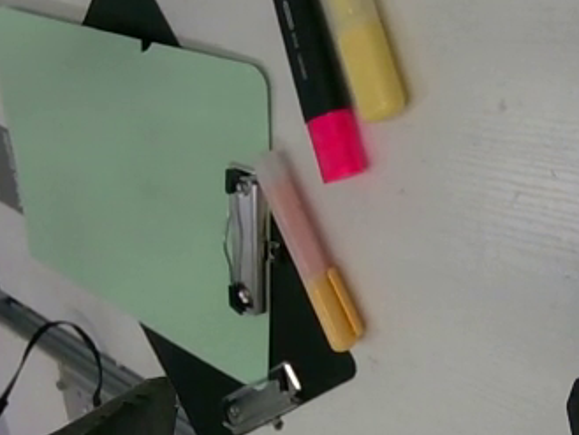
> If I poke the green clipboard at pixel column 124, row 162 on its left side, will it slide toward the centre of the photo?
yes
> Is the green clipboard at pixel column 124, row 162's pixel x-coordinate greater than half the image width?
no
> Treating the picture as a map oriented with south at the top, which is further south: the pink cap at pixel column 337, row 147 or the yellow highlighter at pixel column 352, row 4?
the yellow highlighter
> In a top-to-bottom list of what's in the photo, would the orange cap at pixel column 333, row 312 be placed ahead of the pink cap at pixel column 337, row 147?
no
